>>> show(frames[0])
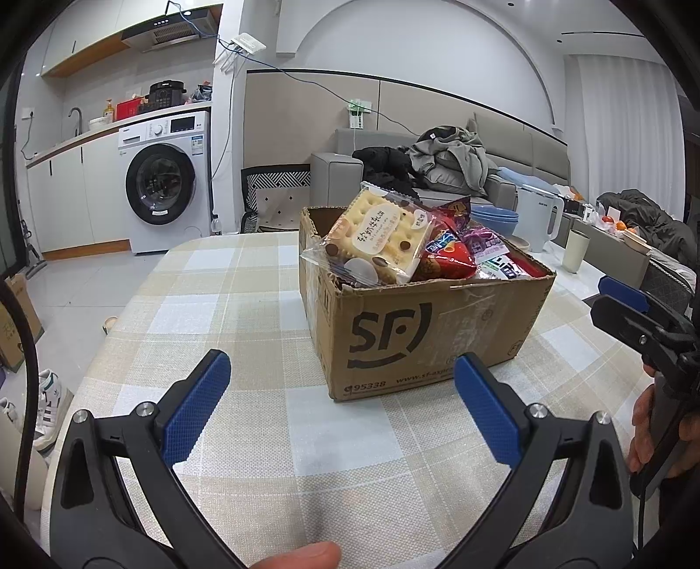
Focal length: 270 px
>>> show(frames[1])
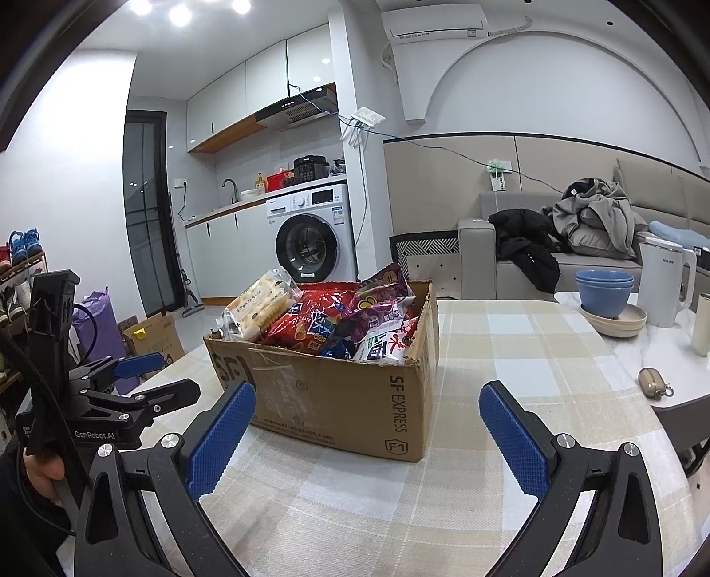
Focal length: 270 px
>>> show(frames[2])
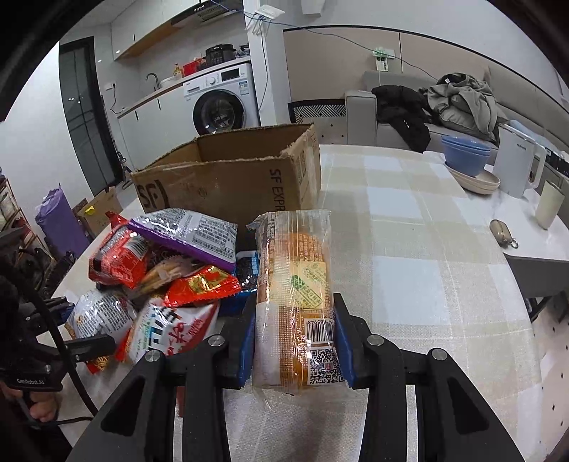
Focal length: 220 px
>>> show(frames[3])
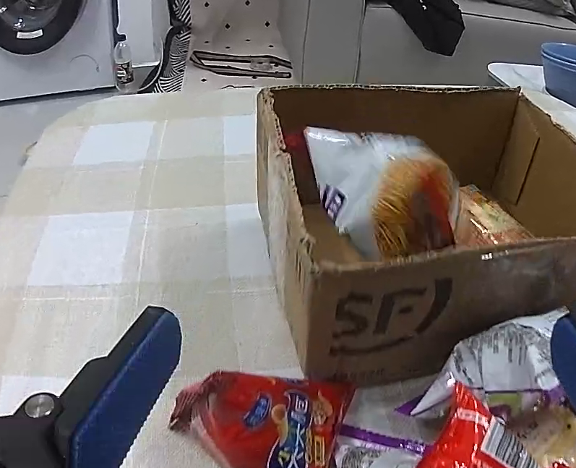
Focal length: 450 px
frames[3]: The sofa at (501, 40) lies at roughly 1.74 metres from the camera.
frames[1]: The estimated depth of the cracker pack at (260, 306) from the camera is 0.26 metres.
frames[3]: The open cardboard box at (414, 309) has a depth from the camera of 0.24 metres.
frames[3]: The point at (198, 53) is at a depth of 2.45 metres.
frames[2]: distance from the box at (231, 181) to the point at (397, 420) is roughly 0.20 metres
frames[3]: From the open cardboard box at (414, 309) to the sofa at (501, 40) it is 1.99 metres.
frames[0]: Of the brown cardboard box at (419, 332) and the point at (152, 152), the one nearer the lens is the brown cardboard box at (419, 332).
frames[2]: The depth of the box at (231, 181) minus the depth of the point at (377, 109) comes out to -1.04 metres.
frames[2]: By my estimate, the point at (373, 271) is 0.22 metres from the camera.
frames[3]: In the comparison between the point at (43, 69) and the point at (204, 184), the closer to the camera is the point at (204, 184).
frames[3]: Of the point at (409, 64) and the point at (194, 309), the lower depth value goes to the point at (194, 309).
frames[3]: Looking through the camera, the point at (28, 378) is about 0.30 metres away.
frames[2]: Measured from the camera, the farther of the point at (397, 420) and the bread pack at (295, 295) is the bread pack at (295, 295).
